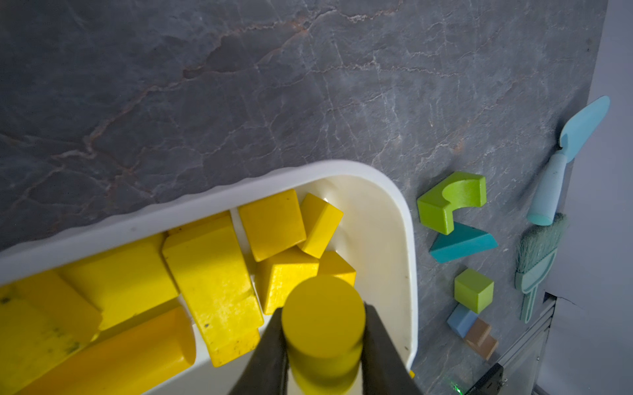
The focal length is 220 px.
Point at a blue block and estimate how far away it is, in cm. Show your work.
Location: (467, 240)
Edge pixels: (455, 222), (466, 256)
Size in the image = √((466 − 455)² + (256 − 222)²) = 36 px
Physical size ≈ 3.5 cm
Depth = focal length × physical size / size in the image = 220 × 3.5 / 36 = 21.4 cm
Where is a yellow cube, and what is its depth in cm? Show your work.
Location: (271, 217)
Edge pixels: (246, 235), (301, 216)
Size in the image = √((301 − 246)² + (235 − 216)²) = 58 px
Physical size ≈ 2.9 cm
Depth = focal length × physical size / size in the image = 220 × 2.9 / 58 = 11.0 cm
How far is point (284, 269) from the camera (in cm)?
12.4
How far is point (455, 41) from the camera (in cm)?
19.0
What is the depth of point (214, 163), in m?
0.127
